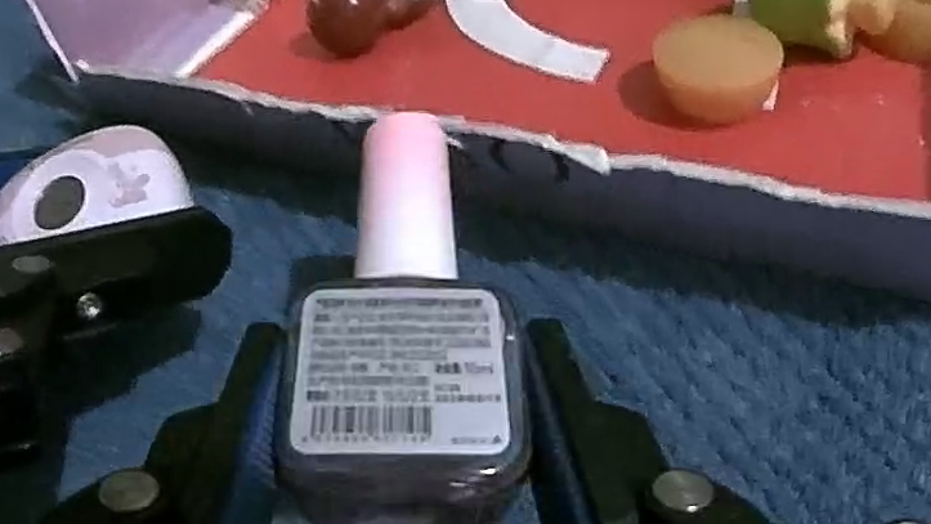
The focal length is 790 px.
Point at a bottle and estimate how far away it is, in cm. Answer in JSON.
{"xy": [401, 390], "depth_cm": 10.3}
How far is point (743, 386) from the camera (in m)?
0.153
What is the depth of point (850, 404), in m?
0.142
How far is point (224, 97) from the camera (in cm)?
19.9
